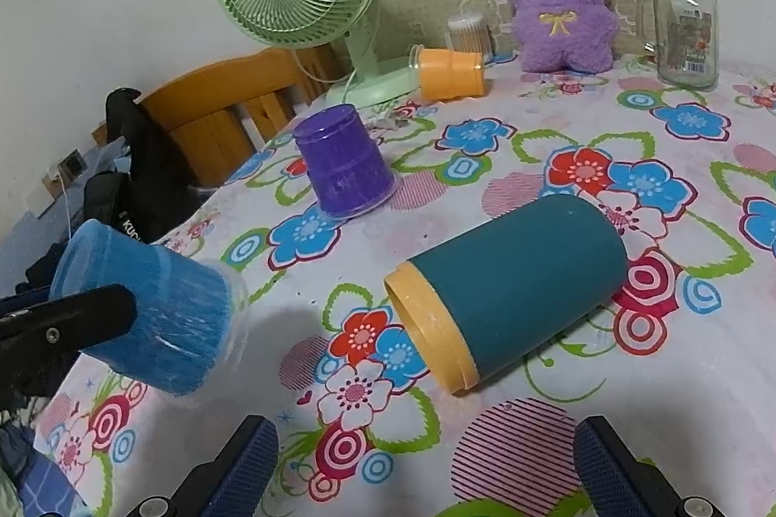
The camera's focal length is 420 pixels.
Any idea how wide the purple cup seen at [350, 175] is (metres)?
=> 0.059 m
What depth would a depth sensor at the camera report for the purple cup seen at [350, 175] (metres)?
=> 0.305 m
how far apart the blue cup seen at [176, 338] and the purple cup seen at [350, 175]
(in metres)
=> 0.199 m
